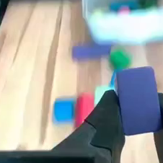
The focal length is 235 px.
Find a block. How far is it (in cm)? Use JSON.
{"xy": [138, 98], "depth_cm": 8.9}
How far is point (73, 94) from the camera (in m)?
0.409
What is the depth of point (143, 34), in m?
0.466
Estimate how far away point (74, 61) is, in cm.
45.7
